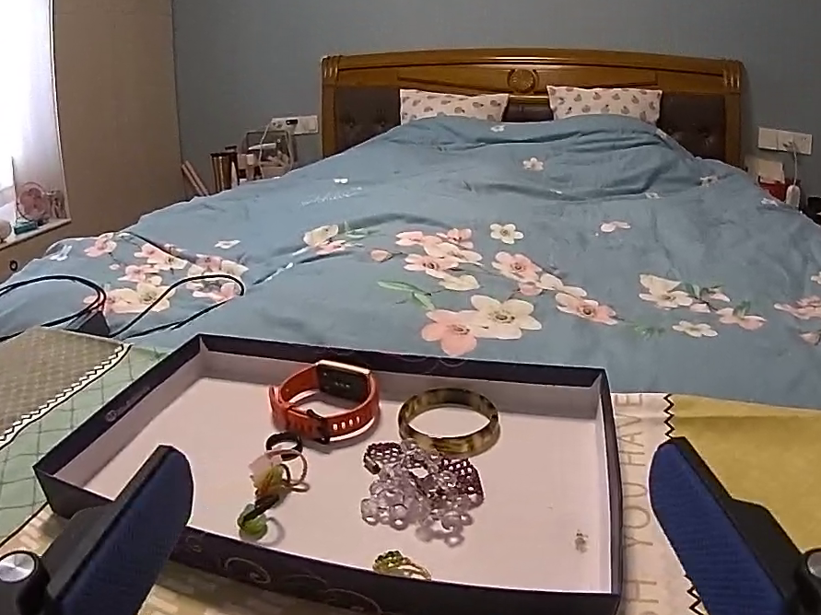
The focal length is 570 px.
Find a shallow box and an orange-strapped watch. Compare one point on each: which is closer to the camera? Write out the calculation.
Shallow box: pixel (534, 563), depth ≈ 23.8 cm
Orange-strapped watch: pixel (340, 380), depth ≈ 37.5 cm
Depths: 23.8 < 37.5
Answer: shallow box
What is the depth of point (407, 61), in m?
2.278
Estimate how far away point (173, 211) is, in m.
1.329
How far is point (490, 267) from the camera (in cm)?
83.3
